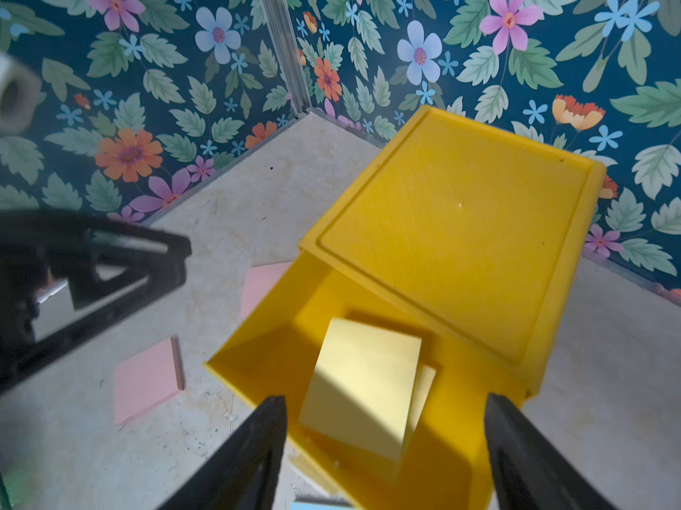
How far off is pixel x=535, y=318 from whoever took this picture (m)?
Depth: 0.172 metres.
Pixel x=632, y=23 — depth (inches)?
Its depth is about 9.8 inches.
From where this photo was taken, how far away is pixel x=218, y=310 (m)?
Estimated at 0.478 metres.
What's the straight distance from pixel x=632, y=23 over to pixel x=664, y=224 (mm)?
roughly 242 millimetres
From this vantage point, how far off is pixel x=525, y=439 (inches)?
The camera is 2.6 inches from pixel x=525, y=439.
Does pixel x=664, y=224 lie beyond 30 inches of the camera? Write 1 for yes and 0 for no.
0
